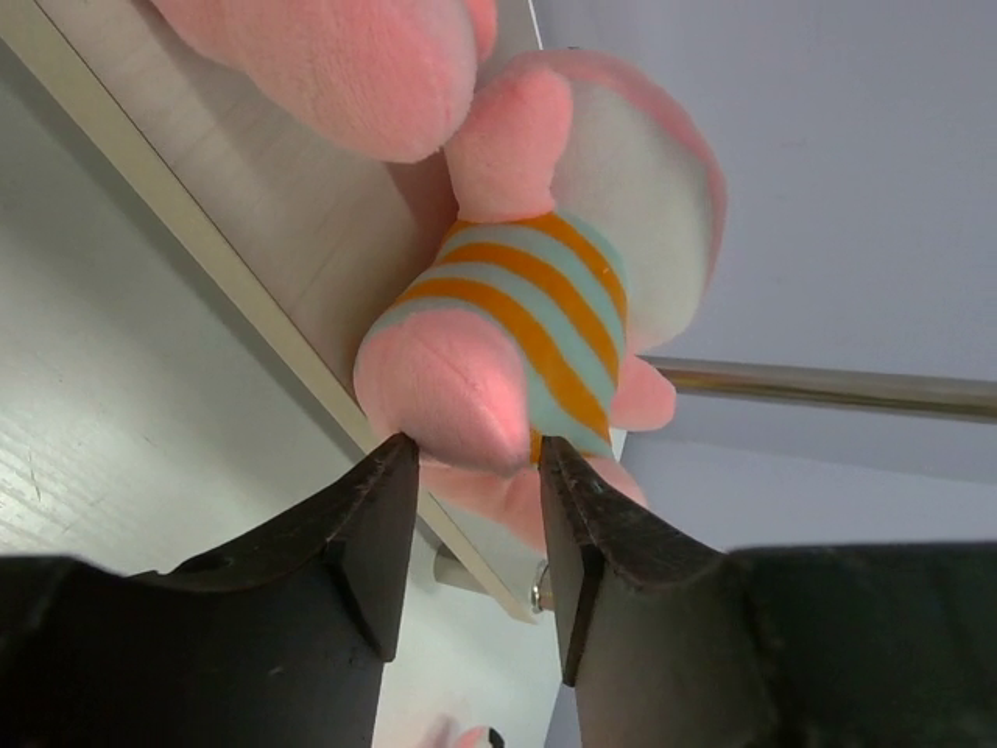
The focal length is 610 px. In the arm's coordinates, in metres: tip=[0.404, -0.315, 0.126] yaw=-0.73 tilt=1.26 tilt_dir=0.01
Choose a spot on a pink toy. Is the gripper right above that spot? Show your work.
Pink toy: pixel (379, 74)
Going straight down, the gripper lands at: (165, 409)
Error right in the picture ≈ -0.048 m (measured in the arm's xy plane; from this camera angle, the point appears right of the landing spot)
Error up in the picture ≈ 0.072 m
Picture right, in the arm's axes = (cos(yaw), sin(yaw)) = (cos(-0.73), sin(-0.73)) = (0.745, -0.667)
Picture up, in the arm's axes = (-sin(yaw), cos(yaw)) = (0.667, 0.745)
Move = error right × picture right + error up × picture up = -0.048 × (0.745, -0.667) + 0.072 × (0.667, 0.745) = (0.012, 0.086) m
New position = tip + move = (0.404, -0.315) + (0.012, 0.086) = (0.416, -0.229) m
Distance to move = √(0.012² + 0.086²) = 0.087 m
Lined up (within 0.02 m)? 0.087 ≥ 0.02, so no
